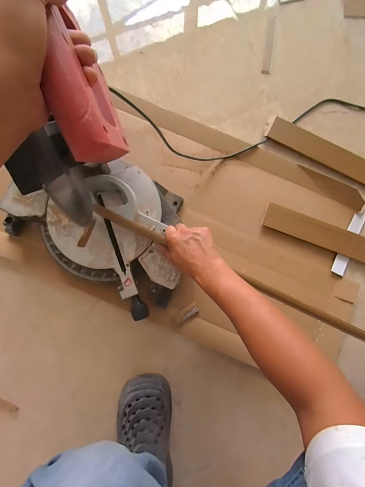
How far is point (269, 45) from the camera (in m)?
0.685
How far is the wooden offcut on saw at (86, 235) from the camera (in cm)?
53.5
